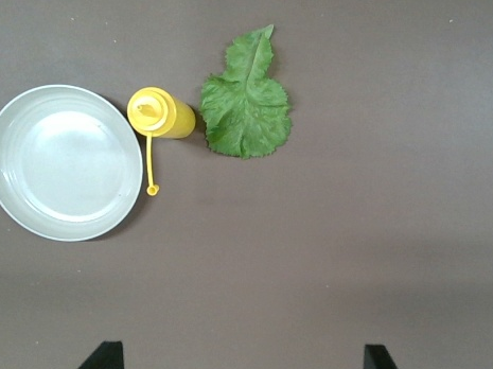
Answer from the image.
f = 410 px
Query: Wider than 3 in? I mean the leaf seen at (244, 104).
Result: yep
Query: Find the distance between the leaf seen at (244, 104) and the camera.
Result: 0.523 m
